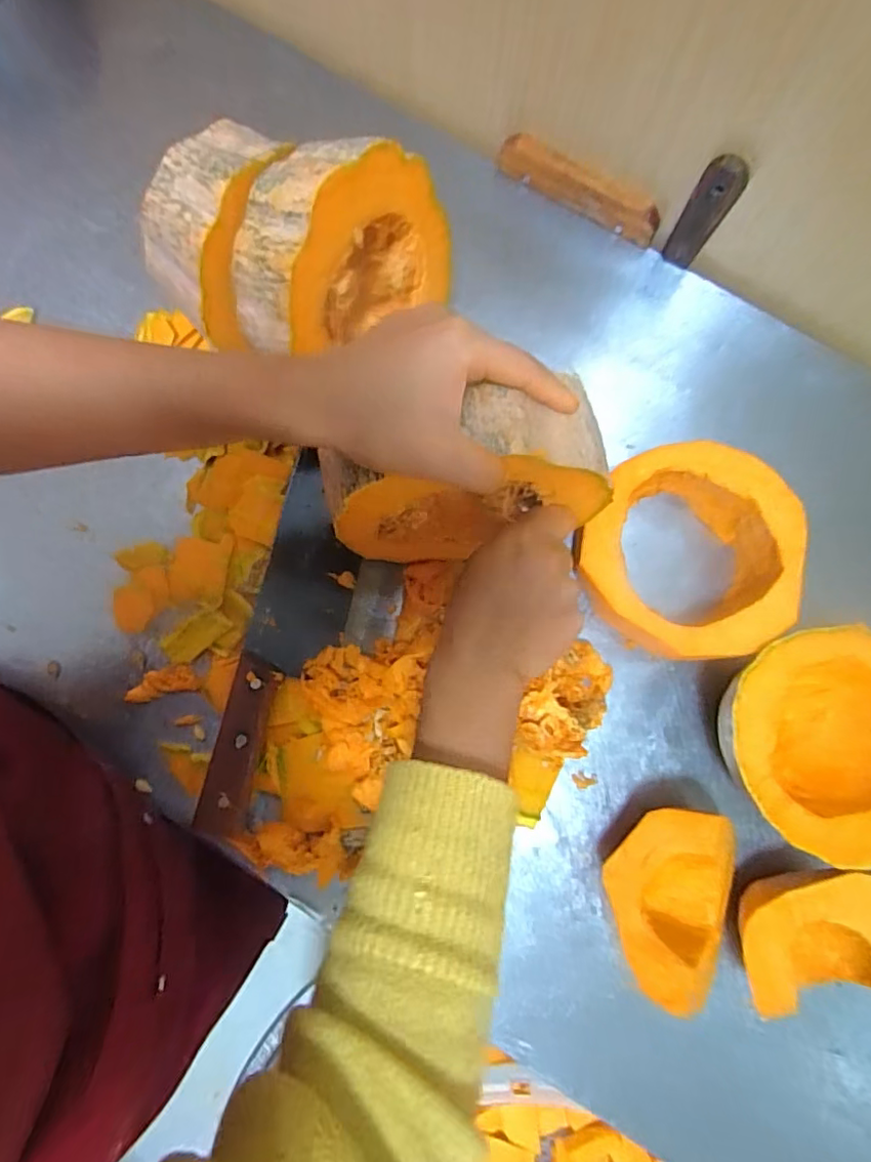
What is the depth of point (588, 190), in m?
0.483
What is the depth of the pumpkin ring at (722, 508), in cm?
42.3
